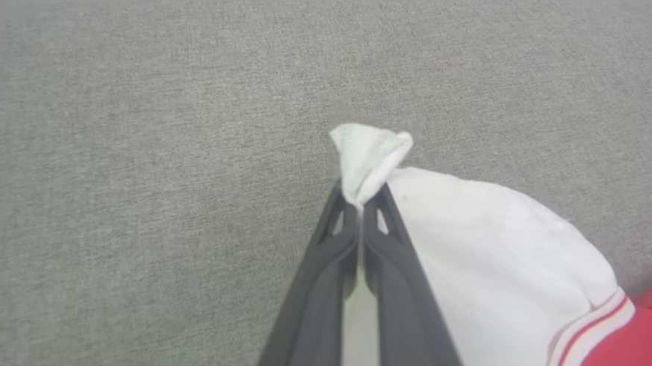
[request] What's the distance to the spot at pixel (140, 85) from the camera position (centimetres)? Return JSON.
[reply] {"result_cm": 20.7}
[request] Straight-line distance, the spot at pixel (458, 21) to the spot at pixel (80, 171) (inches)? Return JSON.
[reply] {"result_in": 9.5}
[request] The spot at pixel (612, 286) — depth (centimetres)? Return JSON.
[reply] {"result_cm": 17.0}
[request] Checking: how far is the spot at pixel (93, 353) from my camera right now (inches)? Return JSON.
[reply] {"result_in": 6.3}
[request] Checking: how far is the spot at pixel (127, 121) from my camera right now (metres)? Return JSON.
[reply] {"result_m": 0.198}
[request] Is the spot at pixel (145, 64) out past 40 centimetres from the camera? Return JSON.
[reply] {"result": false}
